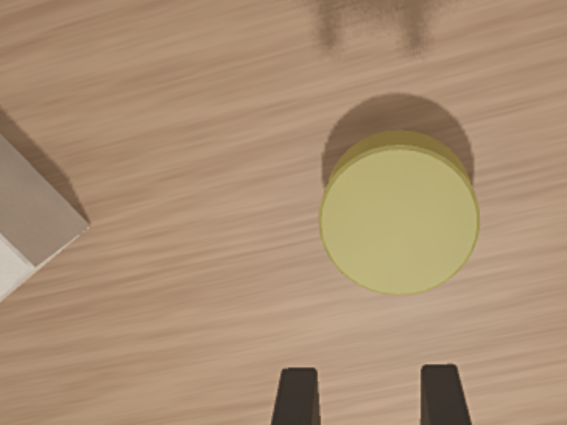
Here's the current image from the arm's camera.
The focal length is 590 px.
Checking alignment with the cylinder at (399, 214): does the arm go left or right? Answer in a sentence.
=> Pretty sure it's right.
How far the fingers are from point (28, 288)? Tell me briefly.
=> Roughly 18.1 cm.
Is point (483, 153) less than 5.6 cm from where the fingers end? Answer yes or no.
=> no
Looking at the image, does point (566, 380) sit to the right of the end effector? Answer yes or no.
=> yes
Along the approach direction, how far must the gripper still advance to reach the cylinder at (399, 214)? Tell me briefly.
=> Around 8.7 cm to go.
